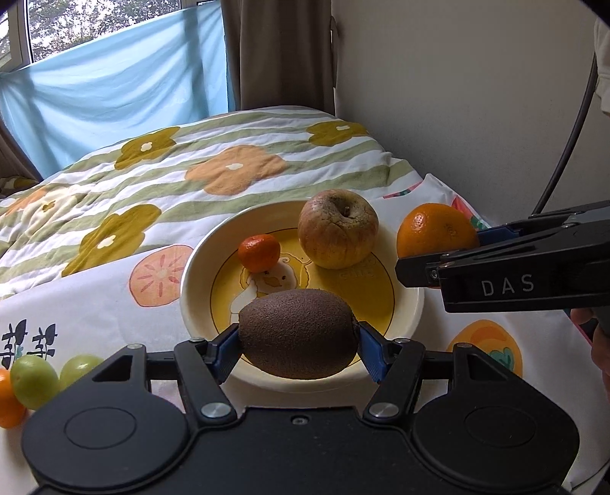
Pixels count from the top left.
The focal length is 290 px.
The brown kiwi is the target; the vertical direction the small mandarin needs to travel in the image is down.
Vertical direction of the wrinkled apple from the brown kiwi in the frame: up
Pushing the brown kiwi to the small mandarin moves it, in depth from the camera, farther
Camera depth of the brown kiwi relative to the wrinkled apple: closer.
